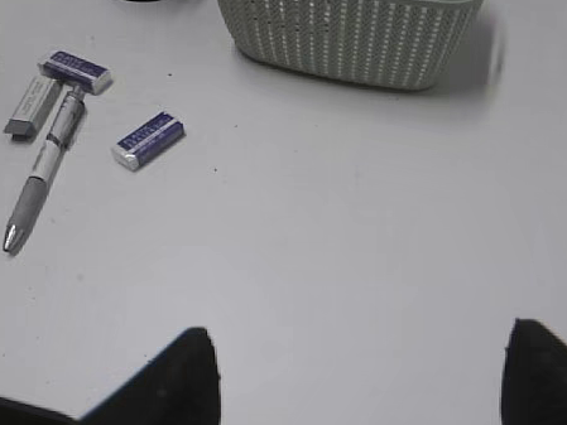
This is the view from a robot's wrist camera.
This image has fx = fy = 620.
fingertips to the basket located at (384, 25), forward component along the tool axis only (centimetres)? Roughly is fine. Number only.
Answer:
36
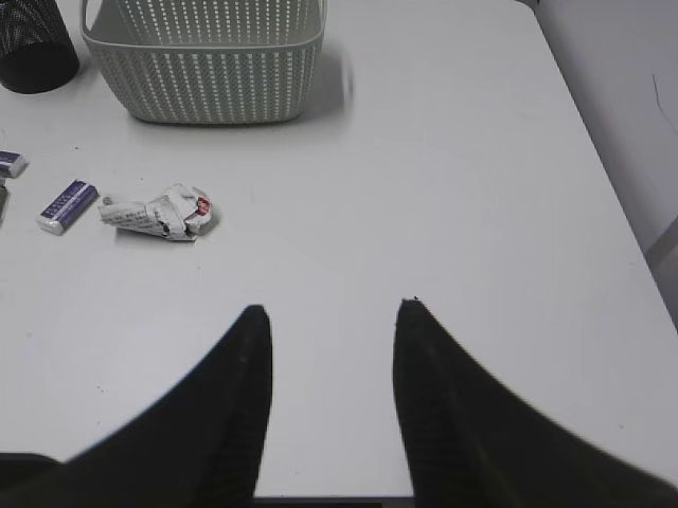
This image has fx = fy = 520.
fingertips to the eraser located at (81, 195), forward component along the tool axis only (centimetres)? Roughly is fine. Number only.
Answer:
31
